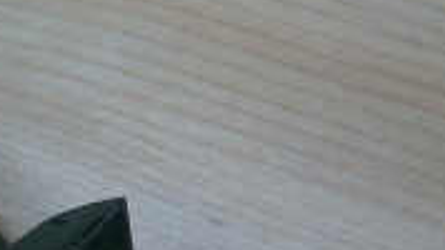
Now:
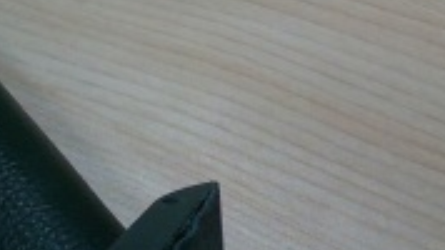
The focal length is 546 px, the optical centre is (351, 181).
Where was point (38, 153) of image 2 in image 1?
out of view
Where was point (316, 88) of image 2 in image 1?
[242, 11]
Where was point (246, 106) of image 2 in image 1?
[153, 40]
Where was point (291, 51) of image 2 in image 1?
out of view
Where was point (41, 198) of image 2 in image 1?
out of view
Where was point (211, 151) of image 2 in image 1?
[108, 101]
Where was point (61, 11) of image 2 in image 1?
out of view
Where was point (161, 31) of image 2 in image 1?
out of view
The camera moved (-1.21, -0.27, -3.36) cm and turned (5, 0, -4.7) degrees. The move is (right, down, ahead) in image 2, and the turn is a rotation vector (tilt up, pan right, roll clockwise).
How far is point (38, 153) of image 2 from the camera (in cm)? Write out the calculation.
Match in image 1: out of view, so can't triangulate
Estimated depth ≈ 13.1 cm
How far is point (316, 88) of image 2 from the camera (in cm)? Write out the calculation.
Match in image 1: (242, 11)
Lens distortion: small
Without the rotation = (242, 11) rotated by (-5, 0, 4.7) degrees = (257, 54)
Shift in x = 257 − 316 = -59 px
Pixels from centre = 257 − 351 = -94 px
Depth = (focal length × move right − pixels from centre × move ahead) ÷ shift = (546 × (-1.21) − (-94) × (-3.36)) ÷ (-59) = (-660.66 − 315.84) ÷ (-59) = -976.5 ÷ (-59) = 16.6 cm
